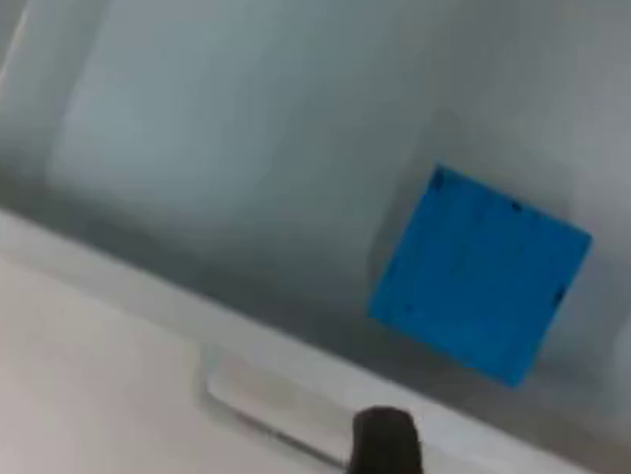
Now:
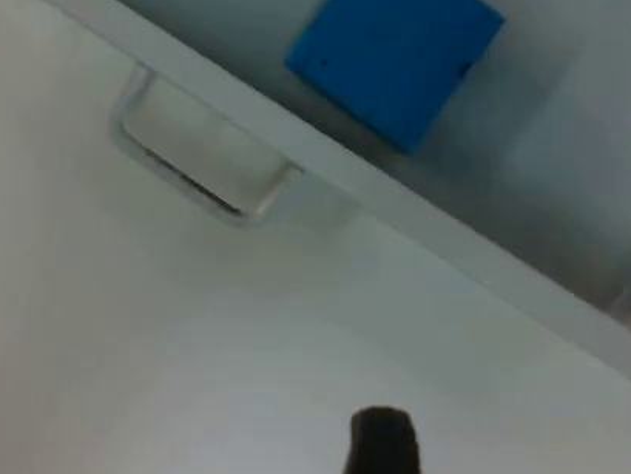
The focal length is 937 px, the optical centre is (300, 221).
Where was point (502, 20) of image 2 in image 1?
[588, 238]
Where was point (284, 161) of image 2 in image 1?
hidden
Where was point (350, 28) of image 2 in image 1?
[434, 271]
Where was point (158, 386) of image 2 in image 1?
out of view
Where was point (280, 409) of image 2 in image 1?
out of view
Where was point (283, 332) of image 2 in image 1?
out of view
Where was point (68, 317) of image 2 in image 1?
out of view
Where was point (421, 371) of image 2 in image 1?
out of view
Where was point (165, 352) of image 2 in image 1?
out of view
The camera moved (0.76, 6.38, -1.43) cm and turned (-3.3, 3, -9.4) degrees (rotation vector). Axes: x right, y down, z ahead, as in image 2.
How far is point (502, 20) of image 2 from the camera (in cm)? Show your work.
Same point in image 1: (588, 238)
Lens distortion: small
Without the rotation = (588, 238) rotated by (3.3, -3, 9.4) degrees = (533, 227)
Shift in y = 227 - 20 = 207 px
Pixels from centre = 227 - 221 = 6 px
Depth = (focal length * move down - pixels from centre * move ahead) / shift = (937 * 6.38 - 6 * (-1.43)) / 207 = (5978.06 - (-8.58)) / 207 = 5986.64 / 207 = 28.9 cm
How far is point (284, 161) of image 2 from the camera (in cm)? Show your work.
Same point in image 1: hidden, so can't triangulate
Depth by eye: about 34.3 cm
